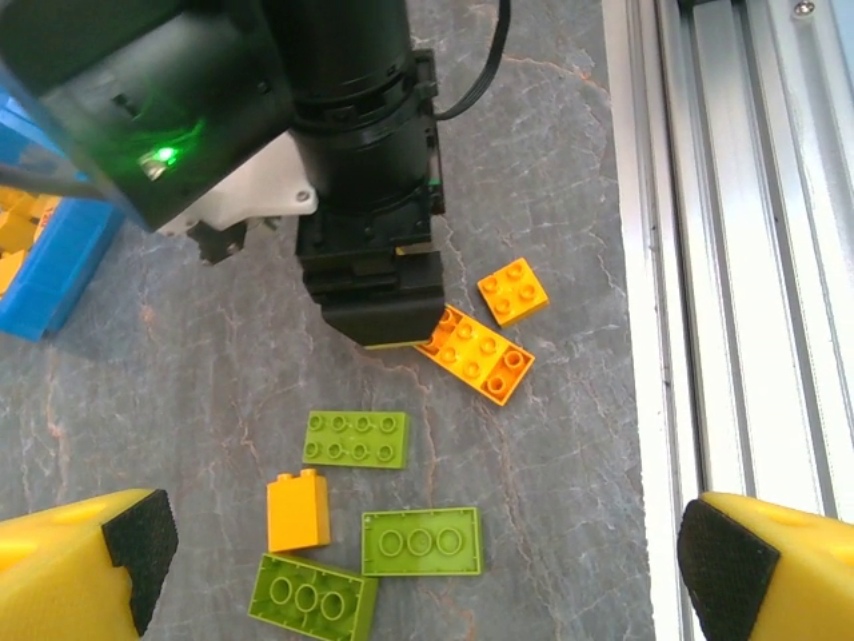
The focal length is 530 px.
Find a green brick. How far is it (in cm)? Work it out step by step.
Position in the image: (416, 541)
Opposite edges: (421, 511), (422, 575)
Size in pixels = sqrt((422 - 421)^2 + (575 - 511)^2) = 64 px
Actual size ≈ 3.2 cm
Distance from the camera = focal length * actual size / size in pixels = 530 * 3.2 / 64 = 26.5 cm
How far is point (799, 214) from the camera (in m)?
0.28
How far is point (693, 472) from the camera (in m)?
0.25
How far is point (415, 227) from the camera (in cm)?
22.3
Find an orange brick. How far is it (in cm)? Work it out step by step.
Position in the image: (298, 501)
Opposite edges: (295, 476), (300, 548)
Size in pixels = sqrt((300 - 295)^2 + (548 - 476)^2) = 72 px
Actual size ≈ 3.9 cm
Distance from the camera = focal length * actual size / size in pixels = 530 * 3.9 / 72 = 28.7 cm
